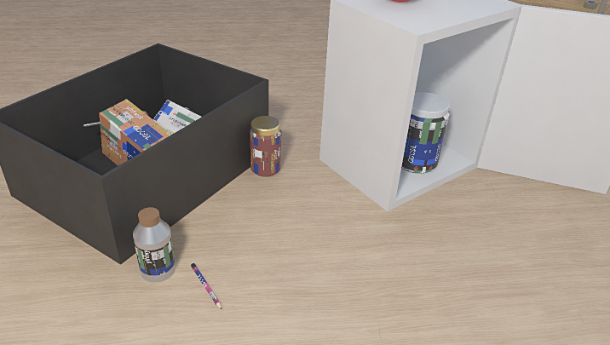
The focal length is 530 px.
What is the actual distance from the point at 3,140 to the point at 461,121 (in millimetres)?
847

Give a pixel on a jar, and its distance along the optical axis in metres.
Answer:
(265, 146), 0.993 metres

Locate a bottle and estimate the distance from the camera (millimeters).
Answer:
(153, 246), 765 millimeters

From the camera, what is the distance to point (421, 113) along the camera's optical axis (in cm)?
96.9

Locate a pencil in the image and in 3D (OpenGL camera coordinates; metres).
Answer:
(206, 285), at (-0.150, -0.172, -0.798)

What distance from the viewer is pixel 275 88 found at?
1.358 m

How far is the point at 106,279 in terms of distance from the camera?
80.7 centimetres

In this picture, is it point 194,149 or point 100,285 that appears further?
point 194,149

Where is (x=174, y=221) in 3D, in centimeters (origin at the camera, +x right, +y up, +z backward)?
(-22.8, -8.5, -91.4)

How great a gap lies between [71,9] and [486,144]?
1458mm

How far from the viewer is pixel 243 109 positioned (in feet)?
3.195

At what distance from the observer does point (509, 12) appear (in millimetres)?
890

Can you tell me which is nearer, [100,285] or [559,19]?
[100,285]

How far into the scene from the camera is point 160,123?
1.037m

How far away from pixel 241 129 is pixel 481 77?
462 millimetres

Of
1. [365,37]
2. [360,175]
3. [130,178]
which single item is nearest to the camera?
[130,178]

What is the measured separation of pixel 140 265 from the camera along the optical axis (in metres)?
0.794

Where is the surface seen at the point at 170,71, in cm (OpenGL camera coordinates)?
(-29.6, 22.2, -115.2)

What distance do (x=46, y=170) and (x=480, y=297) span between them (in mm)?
703

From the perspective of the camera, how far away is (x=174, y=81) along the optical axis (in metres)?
1.160
